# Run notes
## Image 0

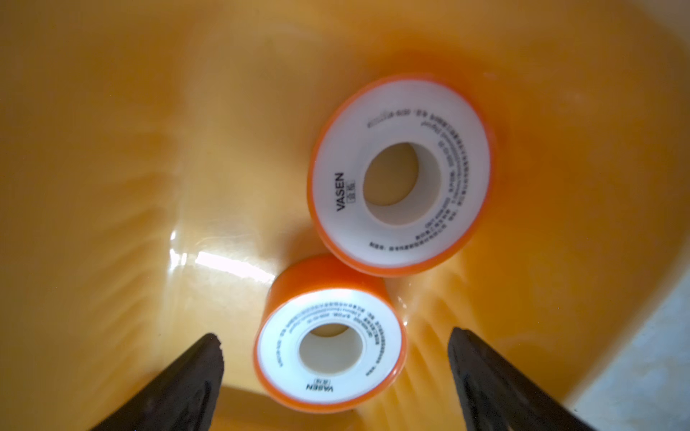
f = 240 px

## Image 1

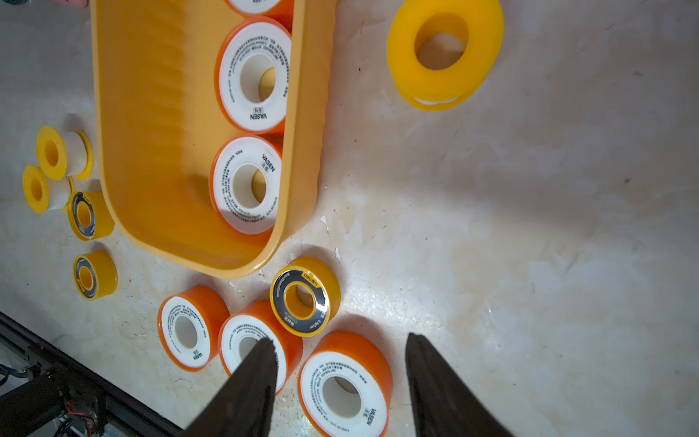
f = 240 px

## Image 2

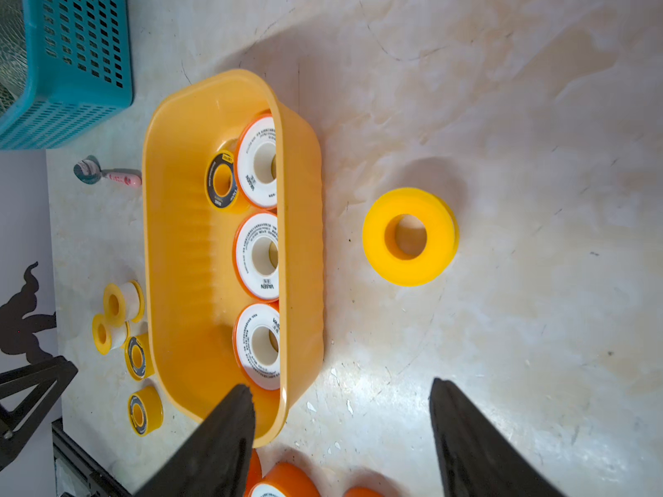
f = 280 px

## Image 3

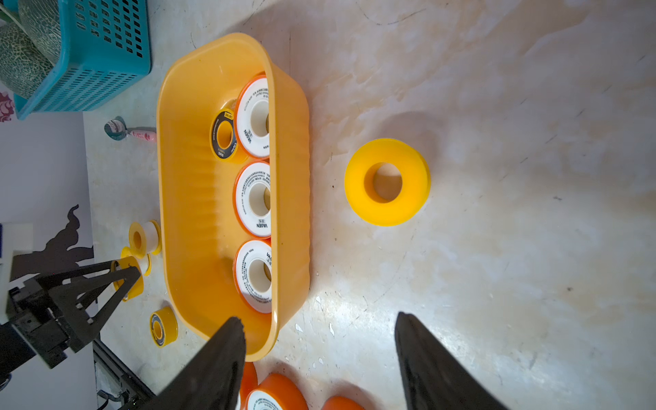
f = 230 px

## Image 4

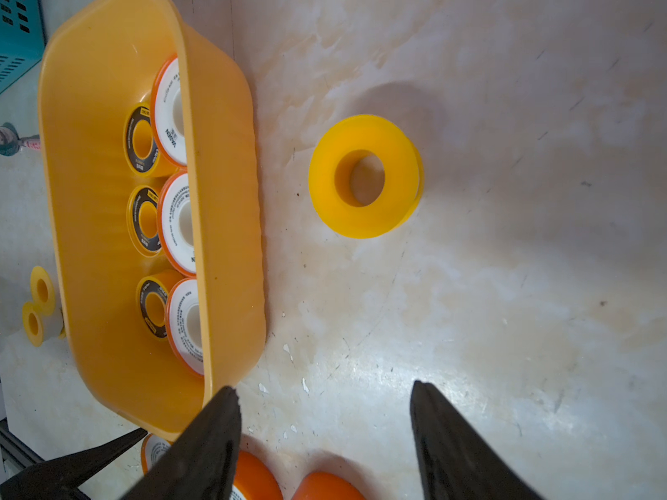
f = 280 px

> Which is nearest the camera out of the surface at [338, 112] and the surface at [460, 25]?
the surface at [460, 25]
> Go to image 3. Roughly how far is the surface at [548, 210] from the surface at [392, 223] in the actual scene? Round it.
approximately 4 inches
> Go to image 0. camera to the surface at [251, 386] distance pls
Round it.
approximately 6 inches
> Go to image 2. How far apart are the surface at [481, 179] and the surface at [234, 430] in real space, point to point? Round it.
approximately 7 inches
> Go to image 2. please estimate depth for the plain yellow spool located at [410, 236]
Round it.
approximately 8 inches
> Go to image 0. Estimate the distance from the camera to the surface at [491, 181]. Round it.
approximately 4 inches
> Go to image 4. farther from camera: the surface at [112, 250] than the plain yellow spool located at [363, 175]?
yes
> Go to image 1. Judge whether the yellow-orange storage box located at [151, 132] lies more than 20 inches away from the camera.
no
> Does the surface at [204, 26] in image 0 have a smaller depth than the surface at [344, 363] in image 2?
yes
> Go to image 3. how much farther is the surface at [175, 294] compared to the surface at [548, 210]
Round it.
approximately 5 inches
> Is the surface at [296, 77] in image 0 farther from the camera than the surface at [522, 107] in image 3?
no
